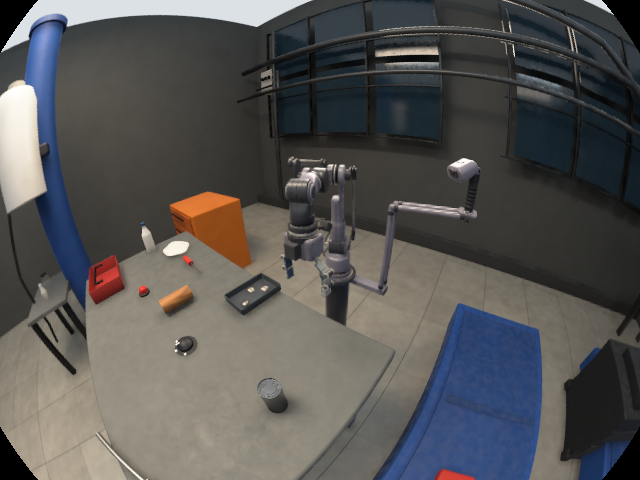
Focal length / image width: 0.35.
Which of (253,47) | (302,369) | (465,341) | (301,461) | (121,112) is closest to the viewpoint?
(301,461)

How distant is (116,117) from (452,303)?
5.110 metres

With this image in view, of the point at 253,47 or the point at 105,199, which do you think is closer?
the point at 105,199

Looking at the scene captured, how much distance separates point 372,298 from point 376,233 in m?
1.468

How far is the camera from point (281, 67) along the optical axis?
307.6 cm

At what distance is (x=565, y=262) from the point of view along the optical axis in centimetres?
173.1

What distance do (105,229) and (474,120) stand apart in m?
5.510

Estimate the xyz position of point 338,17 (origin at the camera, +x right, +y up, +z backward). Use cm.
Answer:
(27.3, 328.0, -211.4)

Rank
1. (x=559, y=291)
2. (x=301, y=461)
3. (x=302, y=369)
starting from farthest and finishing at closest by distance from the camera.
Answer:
(x=559, y=291) > (x=302, y=369) > (x=301, y=461)

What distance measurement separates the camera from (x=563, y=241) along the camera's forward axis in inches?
67.04

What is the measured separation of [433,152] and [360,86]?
1.333m

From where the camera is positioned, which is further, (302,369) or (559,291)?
(559,291)

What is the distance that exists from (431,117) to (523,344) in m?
2.522

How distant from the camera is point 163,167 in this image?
2.990 m

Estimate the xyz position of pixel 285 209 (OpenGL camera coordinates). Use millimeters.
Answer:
(-697, 616, -4446)

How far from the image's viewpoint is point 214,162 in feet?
12.377

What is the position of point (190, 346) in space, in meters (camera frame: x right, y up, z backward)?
(-0.468, -0.385, -0.650)

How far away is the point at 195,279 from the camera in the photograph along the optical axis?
103.4cm

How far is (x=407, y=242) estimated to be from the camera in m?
3.087

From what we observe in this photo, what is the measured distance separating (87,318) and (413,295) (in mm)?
2627

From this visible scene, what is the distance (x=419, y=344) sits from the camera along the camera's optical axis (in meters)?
1.566

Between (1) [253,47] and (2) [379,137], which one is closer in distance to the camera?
(2) [379,137]

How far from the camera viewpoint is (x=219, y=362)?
24.54 inches
